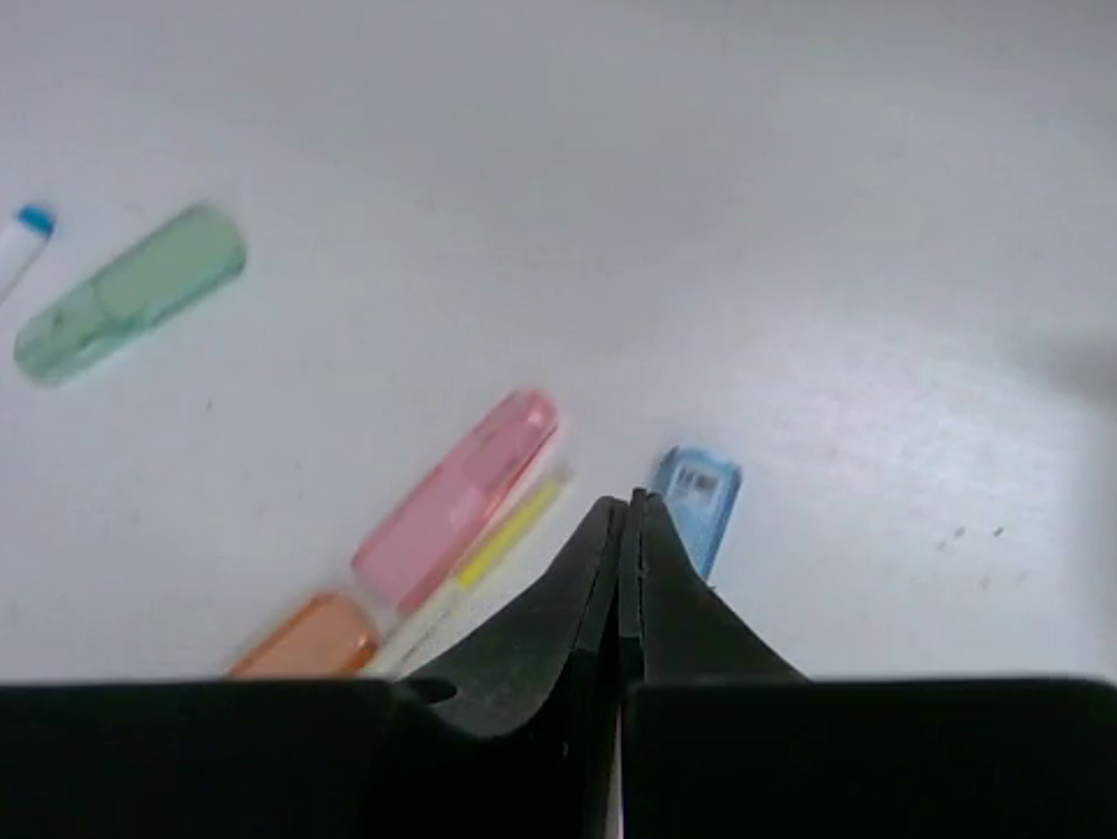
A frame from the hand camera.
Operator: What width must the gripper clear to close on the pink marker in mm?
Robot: 26
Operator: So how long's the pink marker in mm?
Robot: 85
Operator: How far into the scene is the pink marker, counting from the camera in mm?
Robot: 301
